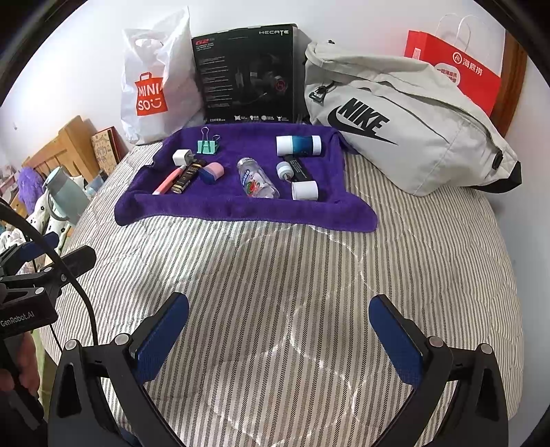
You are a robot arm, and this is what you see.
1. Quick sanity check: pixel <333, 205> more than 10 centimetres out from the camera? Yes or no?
Yes
